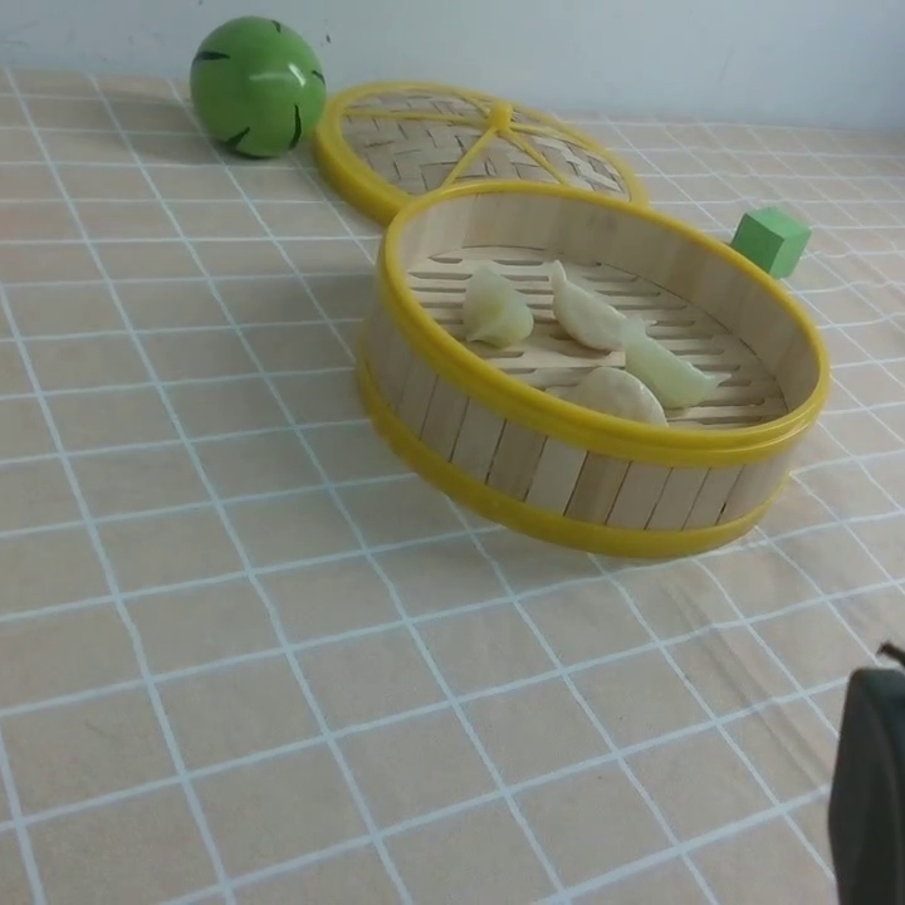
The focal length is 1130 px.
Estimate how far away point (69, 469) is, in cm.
44.2
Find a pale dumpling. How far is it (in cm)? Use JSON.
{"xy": [499, 322], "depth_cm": 53.8}
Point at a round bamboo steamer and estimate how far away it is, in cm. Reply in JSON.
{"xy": [611, 485], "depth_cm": 47.5}
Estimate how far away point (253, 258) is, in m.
0.60
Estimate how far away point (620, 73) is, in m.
0.90
